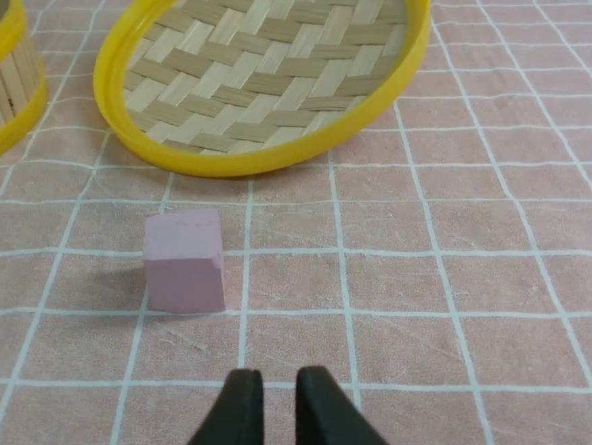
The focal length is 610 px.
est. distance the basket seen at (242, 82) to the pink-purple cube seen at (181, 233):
18.2 cm
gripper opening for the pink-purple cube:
3.5 cm
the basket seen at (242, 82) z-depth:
42.4 cm
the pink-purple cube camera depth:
28.1 cm
